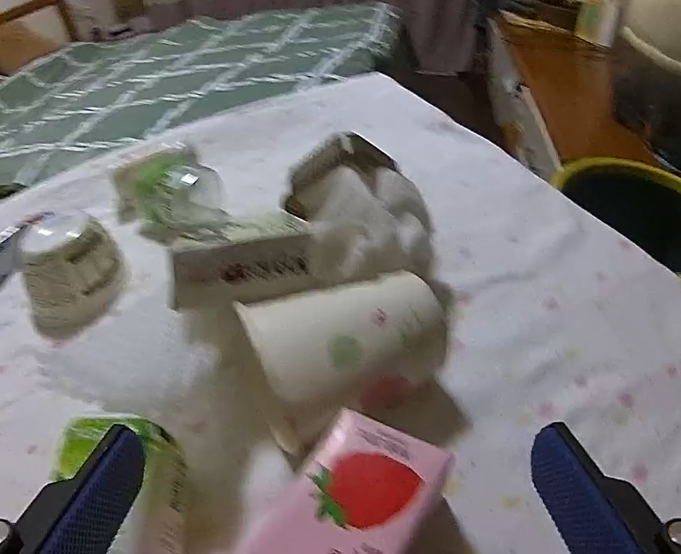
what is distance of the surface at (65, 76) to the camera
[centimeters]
About 188.9 cm from the camera.

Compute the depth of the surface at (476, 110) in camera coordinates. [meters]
Maybe 2.394 m.

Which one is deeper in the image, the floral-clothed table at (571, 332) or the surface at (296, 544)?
The floral-clothed table at (571, 332).

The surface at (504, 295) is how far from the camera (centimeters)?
Depth: 28.3 cm.

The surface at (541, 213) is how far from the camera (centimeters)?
Around 34.6 cm.

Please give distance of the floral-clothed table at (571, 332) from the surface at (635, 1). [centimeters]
roughly 64.6 cm

